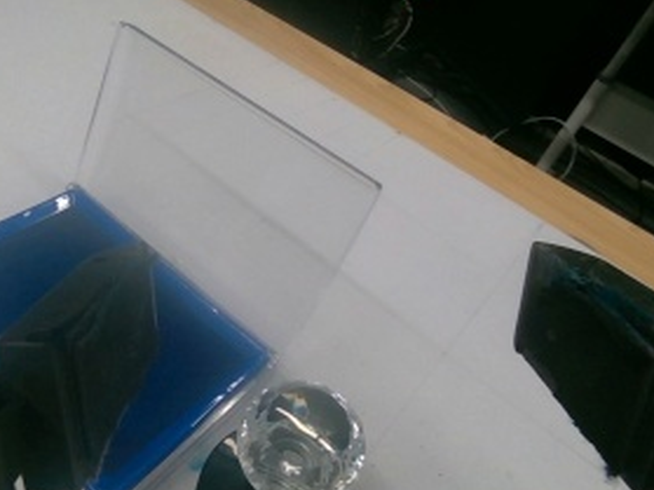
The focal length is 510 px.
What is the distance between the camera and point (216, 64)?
0.40 m

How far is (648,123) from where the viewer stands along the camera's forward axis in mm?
1463

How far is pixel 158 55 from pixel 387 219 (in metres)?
0.16

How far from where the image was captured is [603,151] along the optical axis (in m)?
1.60

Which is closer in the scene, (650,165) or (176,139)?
(176,139)

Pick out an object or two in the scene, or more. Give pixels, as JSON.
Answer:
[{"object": "clear faceted knob", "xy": [298, 441]}]

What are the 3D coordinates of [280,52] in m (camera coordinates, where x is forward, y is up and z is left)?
(0.473, 0.178, 0.044)

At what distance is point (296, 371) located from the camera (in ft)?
0.73

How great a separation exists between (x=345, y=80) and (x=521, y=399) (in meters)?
0.32

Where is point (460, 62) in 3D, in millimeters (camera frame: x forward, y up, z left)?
(1886, 661, -479)

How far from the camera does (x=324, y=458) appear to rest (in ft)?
0.43

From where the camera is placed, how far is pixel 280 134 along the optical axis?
19.6 centimetres

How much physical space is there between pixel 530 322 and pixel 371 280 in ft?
0.59

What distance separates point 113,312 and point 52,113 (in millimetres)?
285

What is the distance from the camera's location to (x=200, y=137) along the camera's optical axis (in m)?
0.21

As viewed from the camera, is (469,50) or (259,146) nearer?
(259,146)

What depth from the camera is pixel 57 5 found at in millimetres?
400

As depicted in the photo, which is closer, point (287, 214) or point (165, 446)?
point (165, 446)
